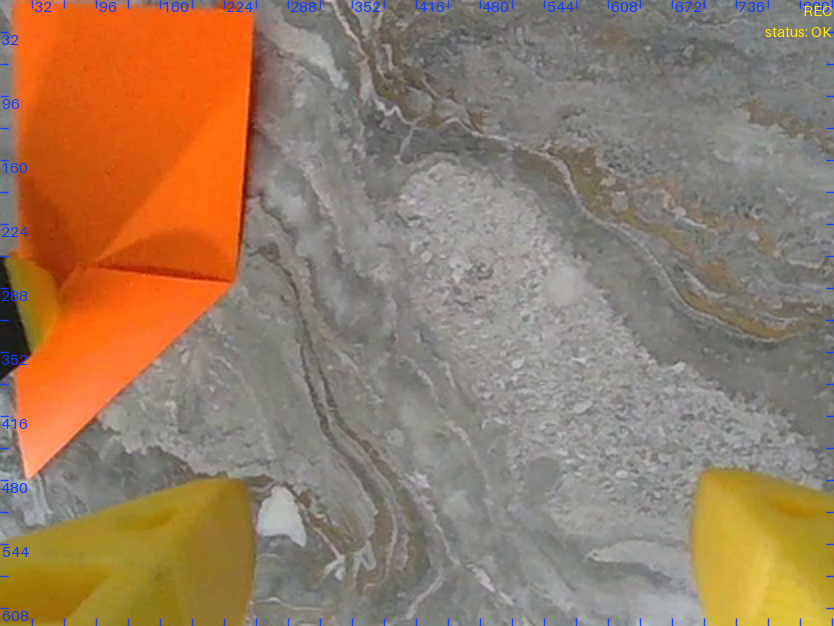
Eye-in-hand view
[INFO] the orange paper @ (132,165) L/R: left
